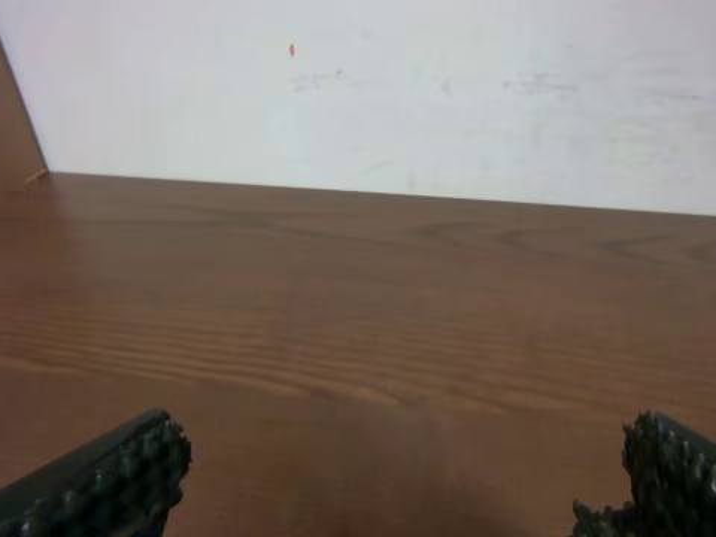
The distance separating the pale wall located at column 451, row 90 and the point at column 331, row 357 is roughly 0.35 meters.
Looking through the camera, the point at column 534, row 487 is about 0.26 meters away.
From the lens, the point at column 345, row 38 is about 0.54 meters away.
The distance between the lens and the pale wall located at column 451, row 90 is 0.54 meters.
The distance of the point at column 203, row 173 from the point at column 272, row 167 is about 0.09 meters.
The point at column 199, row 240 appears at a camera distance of 0.52 meters.
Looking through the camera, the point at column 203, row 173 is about 0.65 meters away.
